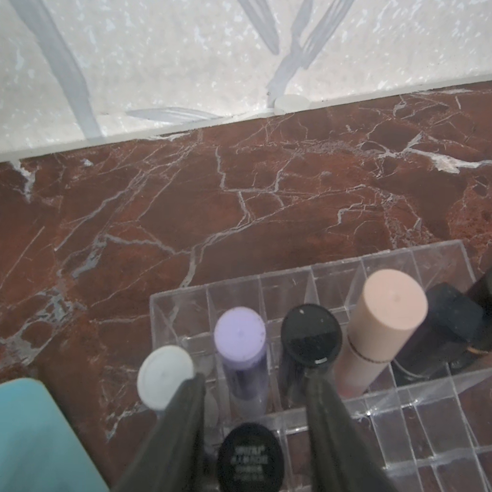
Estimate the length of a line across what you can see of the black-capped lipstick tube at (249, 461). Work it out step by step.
True size: about 2.0 cm
Edges: (217, 461), (284, 461)
Size in the image = 284 - 217 = 67 px
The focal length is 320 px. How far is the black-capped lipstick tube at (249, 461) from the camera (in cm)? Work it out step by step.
Distance = focal length * true size / size in the image = 320 * 2.0 / 67 = 9.6 cm
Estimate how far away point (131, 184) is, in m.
0.285
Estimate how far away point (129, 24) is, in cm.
29.0
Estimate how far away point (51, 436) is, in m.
0.172
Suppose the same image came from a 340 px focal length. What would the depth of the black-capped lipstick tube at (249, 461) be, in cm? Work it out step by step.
Distance = focal length * true size / size in the image = 340 * 2.0 / 67 = 10.1 cm
